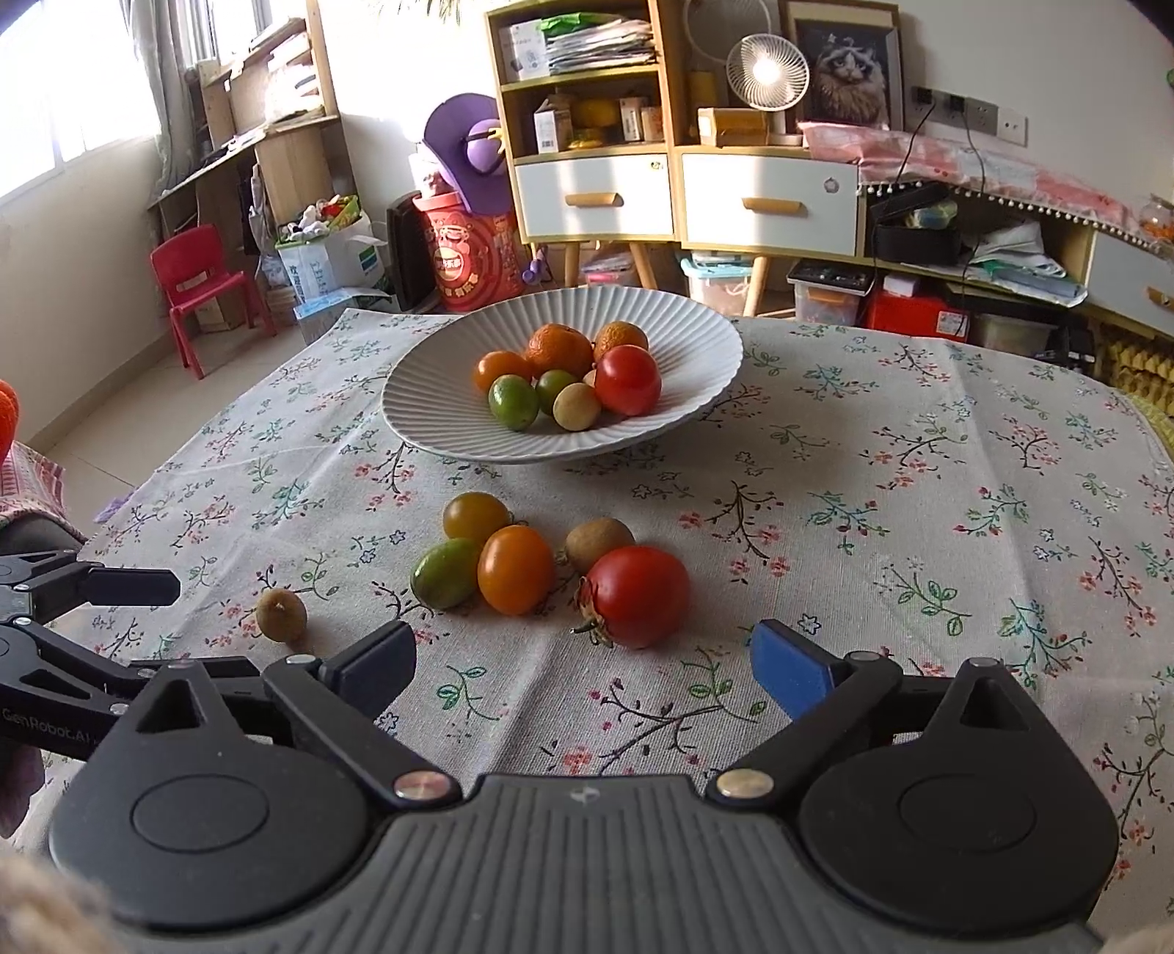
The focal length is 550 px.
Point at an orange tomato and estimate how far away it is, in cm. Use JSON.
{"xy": [516, 569], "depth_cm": 21.1}
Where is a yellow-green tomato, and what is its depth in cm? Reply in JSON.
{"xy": [475, 517], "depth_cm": 24.0}
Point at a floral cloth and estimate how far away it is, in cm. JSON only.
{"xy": [917, 514], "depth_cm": 22.4}
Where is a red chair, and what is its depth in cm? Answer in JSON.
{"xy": [199, 285], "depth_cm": 155.3}
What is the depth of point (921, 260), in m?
0.858
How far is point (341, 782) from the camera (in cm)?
5.1
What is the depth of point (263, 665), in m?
0.210
